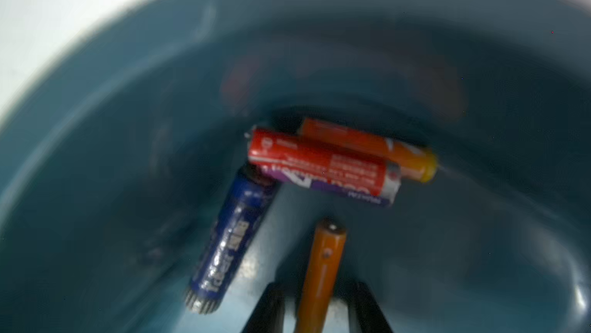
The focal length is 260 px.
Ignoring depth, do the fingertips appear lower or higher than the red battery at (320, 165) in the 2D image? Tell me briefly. In the 2D image, the fingertips appear lower than the red battery at (320, 165).
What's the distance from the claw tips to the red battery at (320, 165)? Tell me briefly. The straight-line distance between the gripper tips and the red battery at (320, 165) is 5.1 cm.
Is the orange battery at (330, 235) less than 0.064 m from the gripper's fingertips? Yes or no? yes
